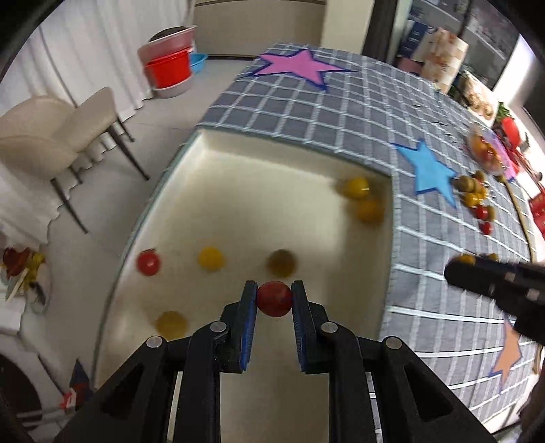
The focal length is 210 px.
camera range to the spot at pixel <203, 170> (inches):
9
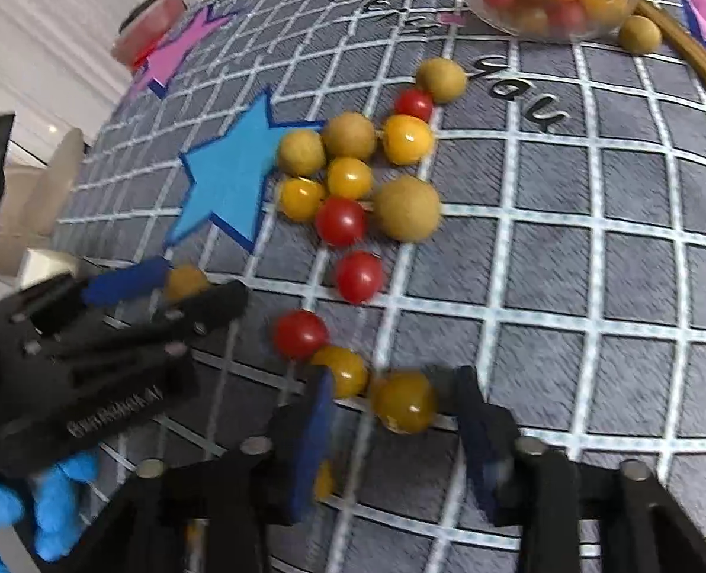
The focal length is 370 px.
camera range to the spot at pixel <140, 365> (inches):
4
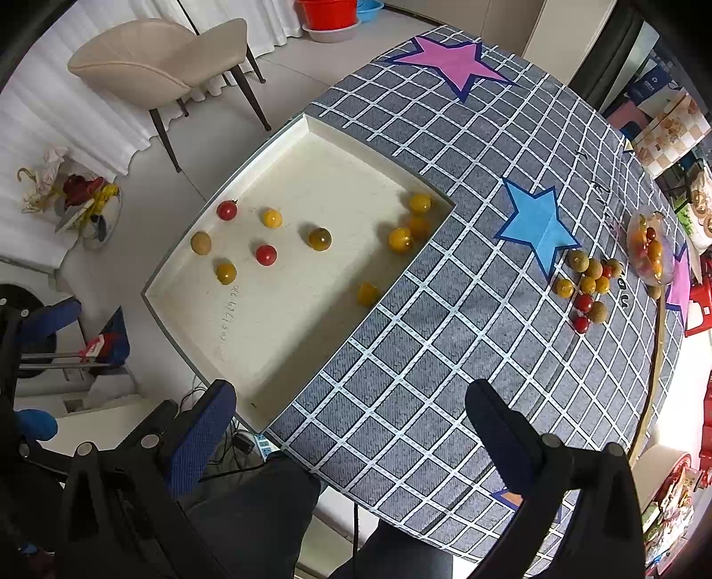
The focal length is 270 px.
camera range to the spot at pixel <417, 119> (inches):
12
